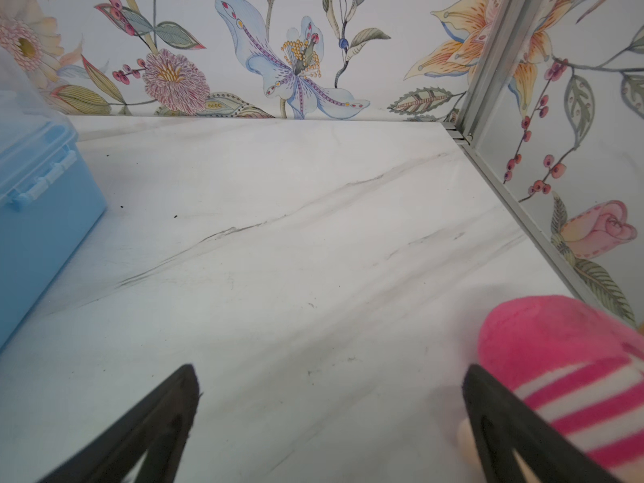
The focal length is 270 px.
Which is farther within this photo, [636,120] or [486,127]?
[486,127]

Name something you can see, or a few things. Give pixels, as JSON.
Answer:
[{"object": "box", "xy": [7, 200]}]

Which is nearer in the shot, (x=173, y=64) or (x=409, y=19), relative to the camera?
(x=409, y=19)

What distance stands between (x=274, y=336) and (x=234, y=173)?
189 millimetres

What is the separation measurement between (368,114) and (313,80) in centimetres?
10.5

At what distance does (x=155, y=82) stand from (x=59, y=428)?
40.8 centimetres

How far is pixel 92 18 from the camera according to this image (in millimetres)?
338

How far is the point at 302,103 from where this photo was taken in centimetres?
42.6

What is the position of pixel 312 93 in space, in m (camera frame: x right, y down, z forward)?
(-0.014, -0.218, 0.416)

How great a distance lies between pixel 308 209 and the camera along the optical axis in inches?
10.76

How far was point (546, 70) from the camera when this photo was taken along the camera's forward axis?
319 mm

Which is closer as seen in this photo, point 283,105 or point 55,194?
point 55,194

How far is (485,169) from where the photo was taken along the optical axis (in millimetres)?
416

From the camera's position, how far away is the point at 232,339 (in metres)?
0.19

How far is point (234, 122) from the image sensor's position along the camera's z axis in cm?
38.2

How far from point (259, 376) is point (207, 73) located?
1.304 feet

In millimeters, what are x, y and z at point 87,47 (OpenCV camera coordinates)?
(-314, -245, 359)

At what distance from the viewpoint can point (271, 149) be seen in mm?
341
